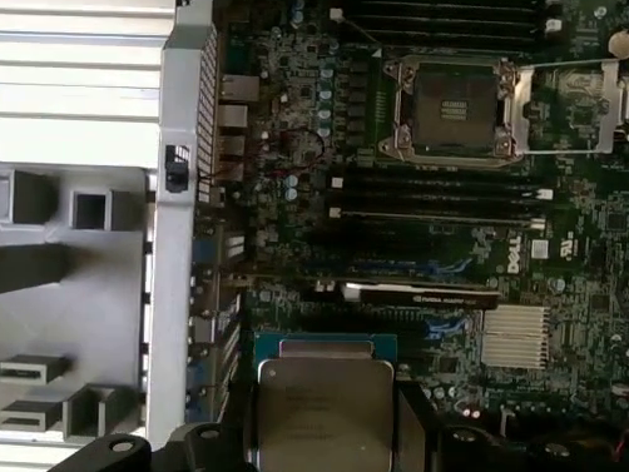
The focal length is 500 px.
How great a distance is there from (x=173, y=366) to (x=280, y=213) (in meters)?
0.171

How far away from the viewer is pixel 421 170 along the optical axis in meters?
0.358

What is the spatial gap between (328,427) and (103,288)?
0.273m

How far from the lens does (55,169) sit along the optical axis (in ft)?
1.218

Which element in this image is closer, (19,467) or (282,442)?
(282,442)

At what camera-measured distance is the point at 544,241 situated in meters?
0.365

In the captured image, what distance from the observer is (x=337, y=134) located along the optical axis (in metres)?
0.357

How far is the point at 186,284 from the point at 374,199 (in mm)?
182

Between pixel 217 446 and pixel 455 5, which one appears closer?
pixel 217 446

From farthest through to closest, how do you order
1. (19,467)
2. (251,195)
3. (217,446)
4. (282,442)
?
(19,467)
(251,195)
(282,442)
(217,446)

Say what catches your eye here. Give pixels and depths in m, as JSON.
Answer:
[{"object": "cpu", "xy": [323, 417], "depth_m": 0.156}]

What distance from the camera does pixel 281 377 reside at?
0.156 meters

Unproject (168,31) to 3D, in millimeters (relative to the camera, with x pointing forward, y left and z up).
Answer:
(373, 111, 156)

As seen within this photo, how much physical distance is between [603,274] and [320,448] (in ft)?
0.981

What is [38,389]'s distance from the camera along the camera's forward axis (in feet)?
1.208

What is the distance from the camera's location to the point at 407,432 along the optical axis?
14.3 centimetres

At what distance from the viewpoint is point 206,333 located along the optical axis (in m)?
0.247

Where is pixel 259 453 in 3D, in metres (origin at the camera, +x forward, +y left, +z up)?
(0.156, 0.017, -0.070)
